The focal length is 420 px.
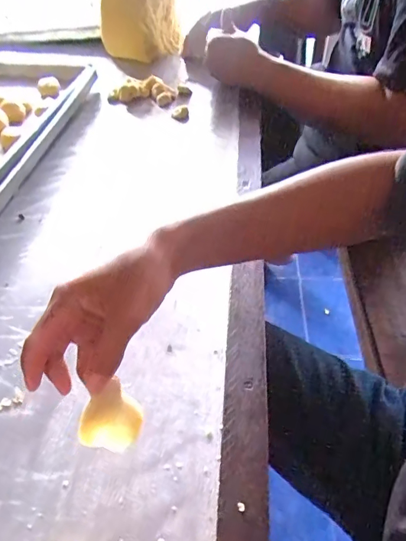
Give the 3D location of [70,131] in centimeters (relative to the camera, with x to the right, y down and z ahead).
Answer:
(-21.7, -22.7, 68.9)

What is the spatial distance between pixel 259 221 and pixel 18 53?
32.47 inches

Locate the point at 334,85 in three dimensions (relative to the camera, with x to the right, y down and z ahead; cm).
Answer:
(19.9, -28.2, 66.2)

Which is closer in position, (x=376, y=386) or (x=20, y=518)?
(x=20, y=518)

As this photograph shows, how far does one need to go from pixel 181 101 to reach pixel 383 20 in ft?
1.088

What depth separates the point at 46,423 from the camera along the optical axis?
1.144 ft

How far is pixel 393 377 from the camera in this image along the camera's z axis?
2.293ft

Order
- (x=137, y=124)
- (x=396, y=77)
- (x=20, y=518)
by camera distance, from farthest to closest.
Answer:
(x=137, y=124), (x=396, y=77), (x=20, y=518)

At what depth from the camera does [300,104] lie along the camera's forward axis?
0.752 metres

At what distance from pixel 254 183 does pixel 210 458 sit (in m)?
0.343

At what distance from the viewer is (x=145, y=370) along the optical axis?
38.1 cm

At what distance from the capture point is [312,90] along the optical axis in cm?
70.4

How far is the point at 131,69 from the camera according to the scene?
0.866 meters

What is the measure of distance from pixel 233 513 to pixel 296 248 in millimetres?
213

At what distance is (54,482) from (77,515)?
3.2 cm

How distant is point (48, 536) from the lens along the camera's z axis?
29.2 centimetres

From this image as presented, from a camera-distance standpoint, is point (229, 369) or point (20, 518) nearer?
point (20, 518)

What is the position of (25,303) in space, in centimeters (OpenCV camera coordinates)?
(-18.7, 3.5, 43.8)

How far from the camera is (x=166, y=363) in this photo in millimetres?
386

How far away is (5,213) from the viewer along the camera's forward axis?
0.541 m

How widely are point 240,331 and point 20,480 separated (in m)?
0.220

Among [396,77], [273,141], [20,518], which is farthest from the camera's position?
[273,141]

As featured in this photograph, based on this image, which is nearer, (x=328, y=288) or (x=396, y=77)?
(x=396, y=77)
